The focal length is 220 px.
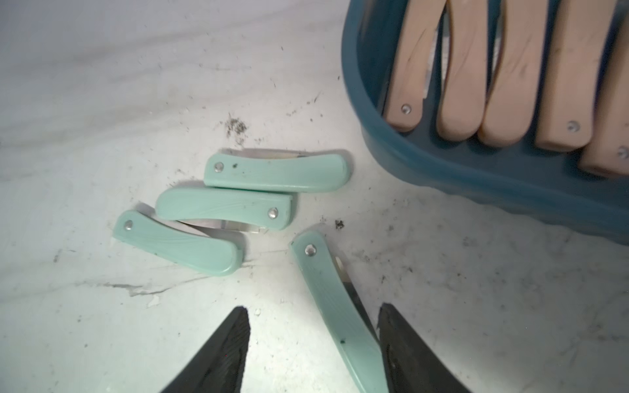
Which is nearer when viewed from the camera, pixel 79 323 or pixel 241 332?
pixel 241 332

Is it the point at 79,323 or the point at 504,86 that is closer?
the point at 504,86

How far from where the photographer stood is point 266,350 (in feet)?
0.433

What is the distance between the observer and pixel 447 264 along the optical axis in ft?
0.407

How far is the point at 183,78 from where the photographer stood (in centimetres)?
17.4

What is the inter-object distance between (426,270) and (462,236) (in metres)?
0.027

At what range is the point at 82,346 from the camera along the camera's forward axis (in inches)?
5.98

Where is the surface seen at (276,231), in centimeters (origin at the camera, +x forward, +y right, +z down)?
(14.3, -2.1, 2.3)

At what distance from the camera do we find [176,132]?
167 mm

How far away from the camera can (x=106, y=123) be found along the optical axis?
7.06 inches

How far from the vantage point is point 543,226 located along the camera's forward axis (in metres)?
0.119

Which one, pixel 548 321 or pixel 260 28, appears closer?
pixel 548 321

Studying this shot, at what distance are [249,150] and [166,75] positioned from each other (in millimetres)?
97

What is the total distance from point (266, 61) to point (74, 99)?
0.567 feet

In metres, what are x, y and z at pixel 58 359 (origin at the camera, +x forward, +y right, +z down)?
(0.153, -0.175, 0.108)

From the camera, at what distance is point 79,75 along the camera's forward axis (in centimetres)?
19.3

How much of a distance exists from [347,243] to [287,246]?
3.7cm
